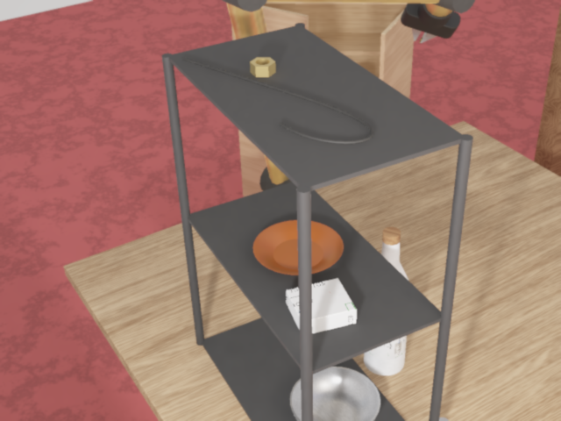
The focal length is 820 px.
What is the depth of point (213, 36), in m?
5.076
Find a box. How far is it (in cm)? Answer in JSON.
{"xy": [325, 306], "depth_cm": 117.2}
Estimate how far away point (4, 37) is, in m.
5.164
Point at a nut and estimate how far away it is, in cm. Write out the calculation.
Pixel: (262, 67)
Opposite edges: (250, 67), (274, 67)
Size in pixels = 274 - 250 = 24 px
Physical size ~ 3.5 cm
Distance from the camera = focal length * physical size / size in pixels = 820 * 3.5 / 24 = 119.6 cm
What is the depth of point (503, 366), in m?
1.518
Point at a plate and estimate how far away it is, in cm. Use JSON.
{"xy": [284, 247], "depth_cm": 132.7}
